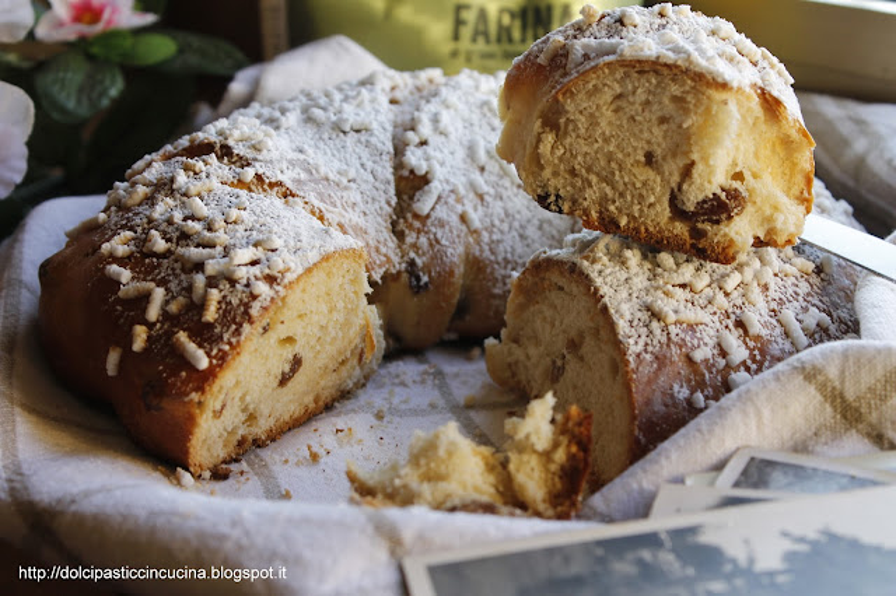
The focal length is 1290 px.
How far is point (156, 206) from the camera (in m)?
0.490
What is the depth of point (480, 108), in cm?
58.6
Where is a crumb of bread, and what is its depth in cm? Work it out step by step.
Location: (486, 469)
Edges: (352, 486), (587, 455)
Size in pixels = sqrt((587 - 352)^2 + (486 - 455)^2) = 237 px
True size ≈ 7.5 cm
Depth = focal length * true size / size in pixels = 1290 * 7.5 / 237 = 40.8 cm
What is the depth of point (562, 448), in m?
0.407
